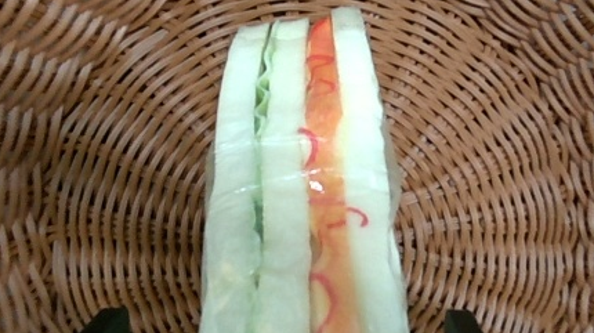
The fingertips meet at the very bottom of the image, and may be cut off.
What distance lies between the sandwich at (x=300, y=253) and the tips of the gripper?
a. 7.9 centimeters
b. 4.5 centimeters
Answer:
b
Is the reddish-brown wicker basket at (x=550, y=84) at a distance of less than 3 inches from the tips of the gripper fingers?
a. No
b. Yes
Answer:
a
